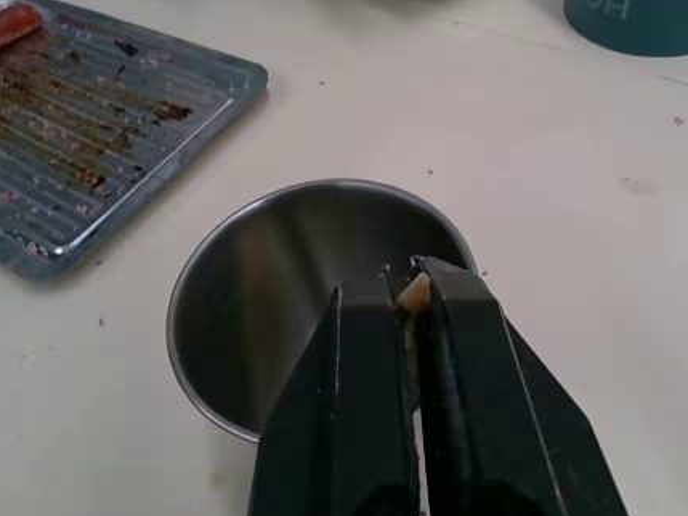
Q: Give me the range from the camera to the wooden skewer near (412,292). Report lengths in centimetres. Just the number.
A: 8.7
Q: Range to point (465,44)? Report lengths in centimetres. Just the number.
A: 30.9
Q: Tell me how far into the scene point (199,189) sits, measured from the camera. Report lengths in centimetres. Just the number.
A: 26.8
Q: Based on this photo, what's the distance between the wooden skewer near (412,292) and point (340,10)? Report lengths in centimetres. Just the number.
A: 28.5
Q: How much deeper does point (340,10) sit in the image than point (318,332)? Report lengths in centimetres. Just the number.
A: 25.8
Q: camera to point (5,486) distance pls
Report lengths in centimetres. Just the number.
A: 20.3
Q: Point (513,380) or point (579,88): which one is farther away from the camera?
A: point (579,88)
